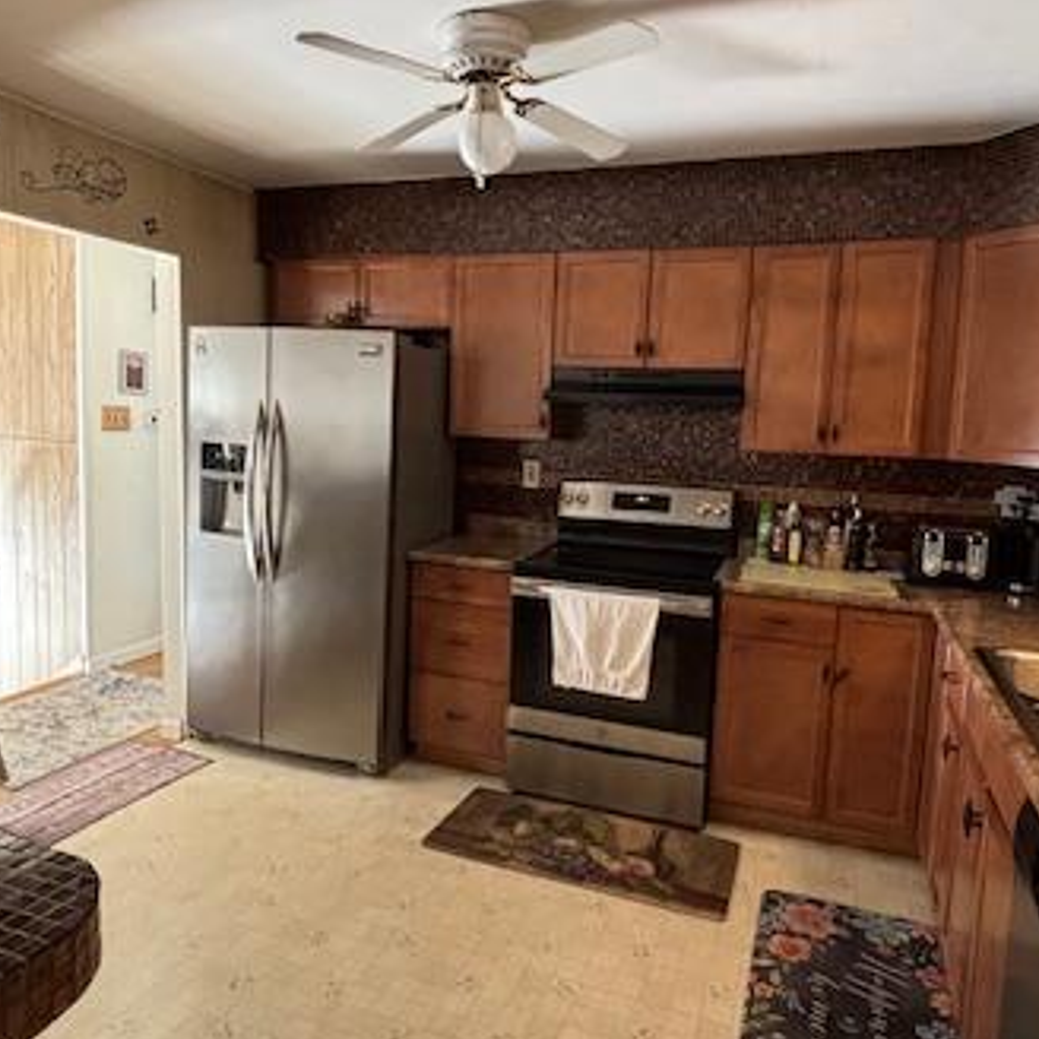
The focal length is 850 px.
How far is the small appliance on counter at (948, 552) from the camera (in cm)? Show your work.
Edge pixels: (911, 557), (994, 557)
Real size ~ 29.6 cm
Size in pixels = 994 - 911 = 83 px
Distance = focal length * real size / size in pixels = 850 * 29.6 / 83 = 303.1 cm
